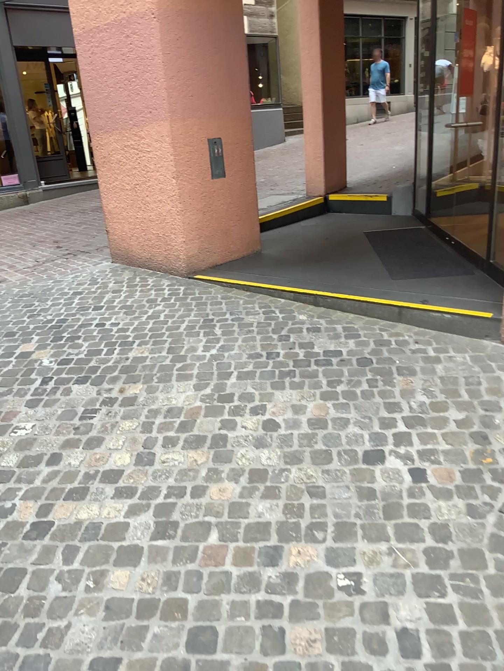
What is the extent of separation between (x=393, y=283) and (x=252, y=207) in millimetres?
1669

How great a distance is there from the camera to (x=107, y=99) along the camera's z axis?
4.39 meters

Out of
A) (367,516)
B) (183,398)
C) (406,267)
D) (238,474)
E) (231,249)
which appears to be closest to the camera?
(367,516)

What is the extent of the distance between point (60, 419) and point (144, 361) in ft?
2.04

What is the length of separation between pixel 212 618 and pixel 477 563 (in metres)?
0.85

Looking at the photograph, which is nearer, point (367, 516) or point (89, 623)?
point (89, 623)

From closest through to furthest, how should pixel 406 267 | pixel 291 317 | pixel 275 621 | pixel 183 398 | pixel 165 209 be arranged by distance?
pixel 275 621
pixel 183 398
pixel 291 317
pixel 406 267
pixel 165 209

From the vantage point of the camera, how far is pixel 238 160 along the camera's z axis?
464 cm

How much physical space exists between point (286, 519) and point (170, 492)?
48 centimetres

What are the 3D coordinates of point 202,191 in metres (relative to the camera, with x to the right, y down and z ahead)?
(-0.39, -1.09, 4.45)

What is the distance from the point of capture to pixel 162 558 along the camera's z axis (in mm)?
1902

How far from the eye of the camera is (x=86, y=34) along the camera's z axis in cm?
435

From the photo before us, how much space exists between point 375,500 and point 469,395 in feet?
2.77

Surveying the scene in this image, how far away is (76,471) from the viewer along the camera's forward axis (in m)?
2.37

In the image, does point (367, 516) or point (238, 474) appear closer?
point (367, 516)

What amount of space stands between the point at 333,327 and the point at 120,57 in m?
2.61

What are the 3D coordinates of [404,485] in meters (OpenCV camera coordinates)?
(0.58, 0.59, 2.11)

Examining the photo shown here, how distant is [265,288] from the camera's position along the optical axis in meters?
4.00

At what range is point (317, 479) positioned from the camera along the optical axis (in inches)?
86.1

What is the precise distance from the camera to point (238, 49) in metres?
4.48

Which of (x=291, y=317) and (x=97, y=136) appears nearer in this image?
(x=291, y=317)

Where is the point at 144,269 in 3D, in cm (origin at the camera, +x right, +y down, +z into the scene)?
(-90, -49, 472)

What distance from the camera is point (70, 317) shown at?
3.88 meters
